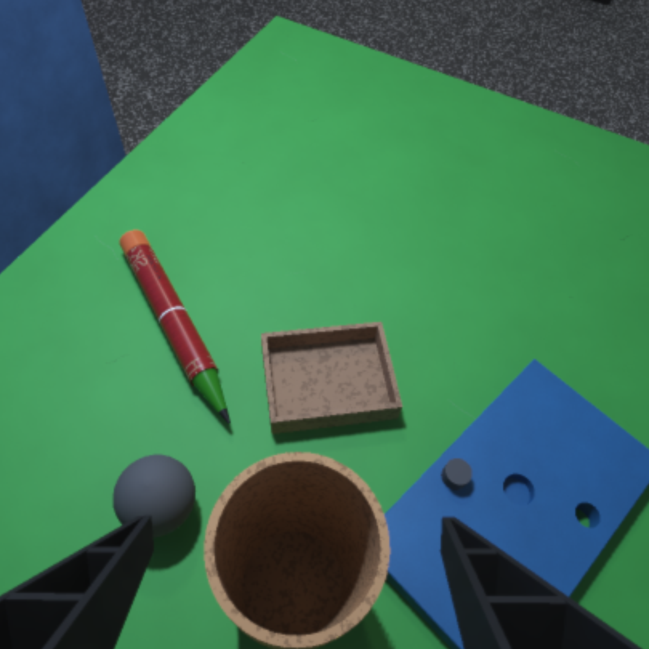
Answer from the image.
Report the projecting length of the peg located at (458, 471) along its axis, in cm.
1 cm

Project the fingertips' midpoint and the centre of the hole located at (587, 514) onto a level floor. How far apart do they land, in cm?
15 cm

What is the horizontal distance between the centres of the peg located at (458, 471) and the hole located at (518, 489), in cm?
3 cm

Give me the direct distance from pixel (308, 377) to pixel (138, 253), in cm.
13 cm

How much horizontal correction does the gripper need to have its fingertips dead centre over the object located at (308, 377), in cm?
11 cm

